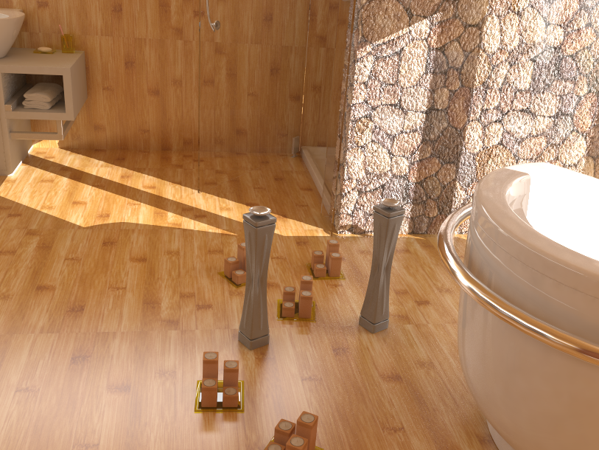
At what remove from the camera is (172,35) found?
12.3ft

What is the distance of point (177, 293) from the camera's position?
8.01ft

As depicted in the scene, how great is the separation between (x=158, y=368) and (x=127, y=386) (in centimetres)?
12

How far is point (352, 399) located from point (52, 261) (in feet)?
4.49

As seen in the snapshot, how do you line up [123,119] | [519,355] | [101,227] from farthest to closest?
1. [123,119]
2. [101,227]
3. [519,355]

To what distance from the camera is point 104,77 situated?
378cm

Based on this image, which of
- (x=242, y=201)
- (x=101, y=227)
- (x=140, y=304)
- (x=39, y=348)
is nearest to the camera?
(x=39, y=348)

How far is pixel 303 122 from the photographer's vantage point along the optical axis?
160 inches

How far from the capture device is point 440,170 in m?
2.96

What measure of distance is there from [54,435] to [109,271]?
93cm

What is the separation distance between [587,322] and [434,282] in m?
1.37

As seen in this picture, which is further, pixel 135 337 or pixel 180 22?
pixel 180 22

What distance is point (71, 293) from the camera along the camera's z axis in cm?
239

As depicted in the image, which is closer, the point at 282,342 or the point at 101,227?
the point at 282,342

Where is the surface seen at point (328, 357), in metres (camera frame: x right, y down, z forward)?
(0.10, 0.43, 2.14)

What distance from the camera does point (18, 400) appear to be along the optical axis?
184cm

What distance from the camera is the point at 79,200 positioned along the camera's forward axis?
126 inches

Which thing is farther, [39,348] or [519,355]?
[39,348]

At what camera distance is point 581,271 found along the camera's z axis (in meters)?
1.28

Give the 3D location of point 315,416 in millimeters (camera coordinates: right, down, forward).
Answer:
(42, 495, 1681)

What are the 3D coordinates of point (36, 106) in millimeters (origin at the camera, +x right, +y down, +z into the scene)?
(-1343, -604, 3364)

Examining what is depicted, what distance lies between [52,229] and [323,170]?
1.58 m

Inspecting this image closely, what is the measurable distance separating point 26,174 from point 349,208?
175 cm
